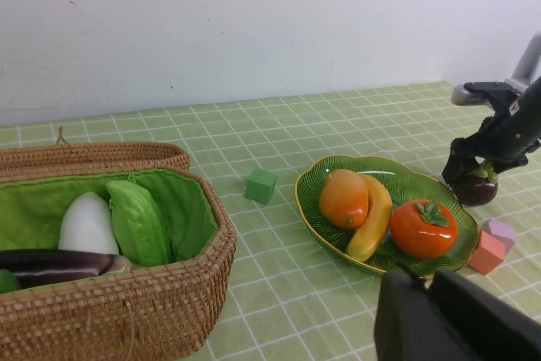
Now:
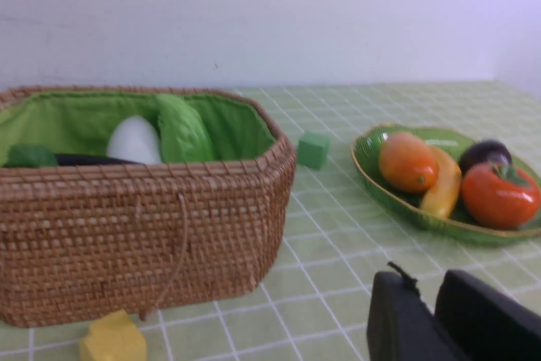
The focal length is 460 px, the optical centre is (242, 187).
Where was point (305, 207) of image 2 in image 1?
[251, 250]
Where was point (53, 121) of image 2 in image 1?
[8, 204]
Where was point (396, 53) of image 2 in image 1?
[346, 63]
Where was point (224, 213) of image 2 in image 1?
[168, 306]
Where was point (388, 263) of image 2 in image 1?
[320, 308]
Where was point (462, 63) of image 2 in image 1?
[410, 68]
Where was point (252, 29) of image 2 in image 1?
[204, 52]
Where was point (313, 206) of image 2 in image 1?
[258, 246]
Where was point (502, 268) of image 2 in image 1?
hidden
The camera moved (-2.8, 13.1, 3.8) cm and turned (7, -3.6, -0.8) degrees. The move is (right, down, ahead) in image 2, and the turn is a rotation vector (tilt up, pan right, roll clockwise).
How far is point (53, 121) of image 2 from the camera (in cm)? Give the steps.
In image 1: (8, 204)
Lens distortion: small
With the camera's turn undone = (8, 204) rotated by (-7, 3.6, 0.8) degrees = (40, 256)
Disparity in y = 256 - 121 = 135 px
Pixels from centre = 256 - 187 = 69 px
Depth = (focal length * move down - pixels from centre * move ahead) / disparity = (460 * 13.1 - 69 * 3.8) / 135 = (6026 - 262.2) / 135 = 5763.8 / 135 = 42.7 cm
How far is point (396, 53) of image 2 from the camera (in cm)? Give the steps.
In image 1: (346, 63)
Lens distortion: small
With the camera's turn undone = (346, 63) rotated by (-7, 3.6, 0.8) degrees = (375, 122)
Disparity in y = 122 - 53 = 69 px
Pixels from centre = 122 - 187 = -65 px
Depth = (focal length * move down - pixels from centre * move ahead) / disparity = (460 * 13.1 - (-65) * 3.8) / 69 = (6026 - (-247)) / 69 = 6273 / 69 = 90.9 cm
